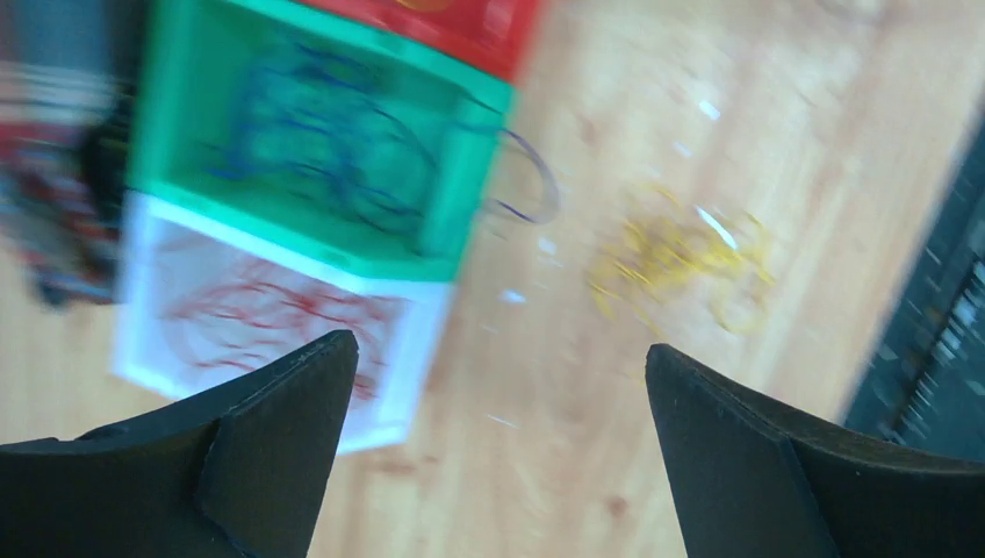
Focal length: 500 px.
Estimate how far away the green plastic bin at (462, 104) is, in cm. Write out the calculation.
Actual size ≈ 19.0 cm
Opposite edges: (144, 78), (482, 190)
Size in the image = √((482 - 144)² + (190 - 78)²) = 356 px
Depth = focal length · actual size / size in the image = 500 · 19.0 / 356 = 26.7 cm
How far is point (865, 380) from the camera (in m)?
0.32
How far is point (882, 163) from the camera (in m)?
0.29
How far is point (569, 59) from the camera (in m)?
0.30
